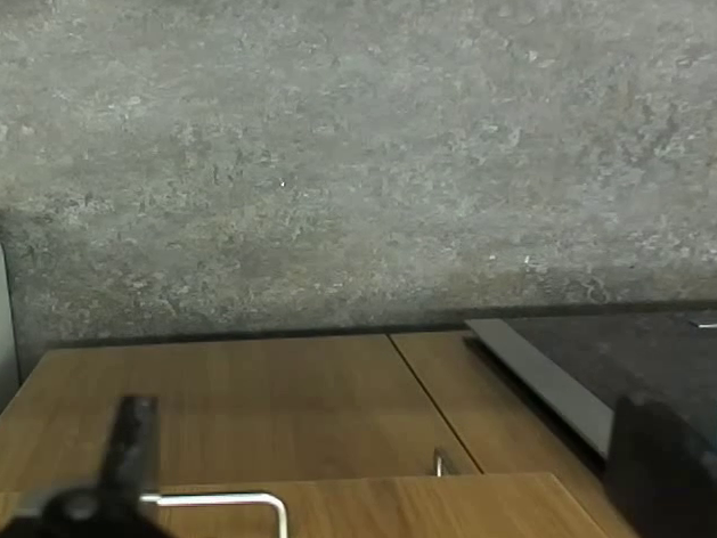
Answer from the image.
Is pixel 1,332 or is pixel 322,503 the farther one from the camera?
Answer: pixel 1,332
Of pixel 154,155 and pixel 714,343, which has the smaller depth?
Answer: pixel 714,343
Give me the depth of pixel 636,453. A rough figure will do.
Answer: 0.16 m
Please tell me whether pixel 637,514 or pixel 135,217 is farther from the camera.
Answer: pixel 135,217
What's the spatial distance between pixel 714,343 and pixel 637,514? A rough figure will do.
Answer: 0.90 m
